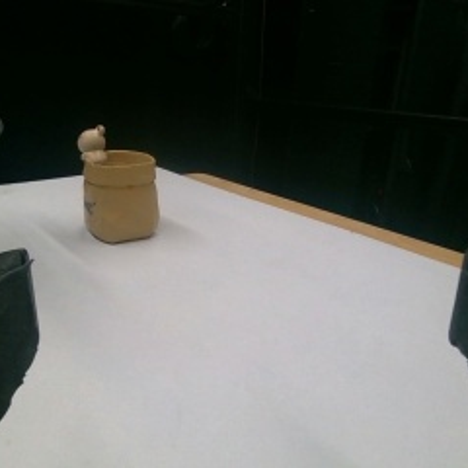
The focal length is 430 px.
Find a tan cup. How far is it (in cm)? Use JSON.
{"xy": [119, 178], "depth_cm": 38.8}
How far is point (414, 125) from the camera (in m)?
1.111
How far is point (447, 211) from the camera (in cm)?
176.3
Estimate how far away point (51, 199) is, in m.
0.532
